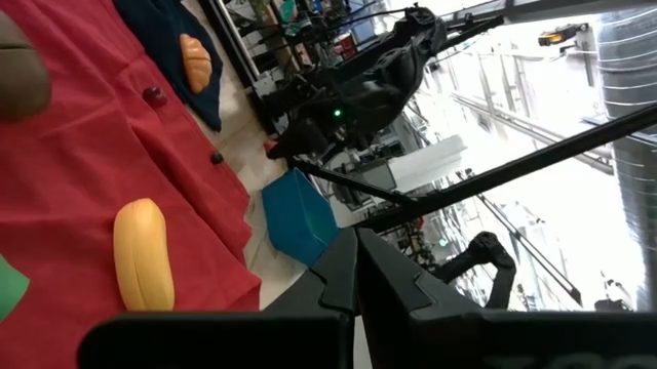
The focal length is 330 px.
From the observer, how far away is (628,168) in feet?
8.145

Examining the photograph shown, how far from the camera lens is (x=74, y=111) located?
243 mm

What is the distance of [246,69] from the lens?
0.716 m

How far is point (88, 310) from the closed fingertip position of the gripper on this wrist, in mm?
197

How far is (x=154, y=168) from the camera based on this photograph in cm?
30.2

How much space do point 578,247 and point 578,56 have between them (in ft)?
6.690

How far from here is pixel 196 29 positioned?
1.777 ft

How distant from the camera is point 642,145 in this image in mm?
2339

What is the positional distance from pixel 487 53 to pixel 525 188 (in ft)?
5.745

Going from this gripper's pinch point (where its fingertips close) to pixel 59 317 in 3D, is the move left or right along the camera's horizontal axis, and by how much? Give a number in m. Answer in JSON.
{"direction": "left", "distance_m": 0.166}

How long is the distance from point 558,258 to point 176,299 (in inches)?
183.31

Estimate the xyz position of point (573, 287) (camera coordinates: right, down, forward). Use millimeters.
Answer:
(2774, 1145, 3761)

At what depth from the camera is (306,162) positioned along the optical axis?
0.775 metres

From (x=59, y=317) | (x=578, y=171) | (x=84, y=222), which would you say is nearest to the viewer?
(x=59, y=317)

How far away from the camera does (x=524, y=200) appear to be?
14.067 feet

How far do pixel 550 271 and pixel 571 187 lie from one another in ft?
3.472

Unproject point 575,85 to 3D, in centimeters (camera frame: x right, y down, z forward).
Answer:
(227.9, -95.0, 306.3)

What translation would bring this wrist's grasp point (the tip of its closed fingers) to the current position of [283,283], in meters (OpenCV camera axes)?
(-0.080, 0.124, 0.385)

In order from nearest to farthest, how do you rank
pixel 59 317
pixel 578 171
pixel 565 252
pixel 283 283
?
pixel 59 317 < pixel 283 283 < pixel 578 171 < pixel 565 252

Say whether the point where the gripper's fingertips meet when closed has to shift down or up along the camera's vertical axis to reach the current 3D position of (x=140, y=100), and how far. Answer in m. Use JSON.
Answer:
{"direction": "up", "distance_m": 0.103}

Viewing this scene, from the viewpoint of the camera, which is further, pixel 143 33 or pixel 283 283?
pixel 283 283

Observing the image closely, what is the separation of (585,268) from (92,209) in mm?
4591

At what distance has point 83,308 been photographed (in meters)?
0.203

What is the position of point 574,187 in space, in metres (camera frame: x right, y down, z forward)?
(2.574, -0.004, 3.478)

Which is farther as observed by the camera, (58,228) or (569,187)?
(569,187)

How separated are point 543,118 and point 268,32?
320.5cm

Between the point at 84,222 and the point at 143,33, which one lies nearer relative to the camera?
the point at 84,222
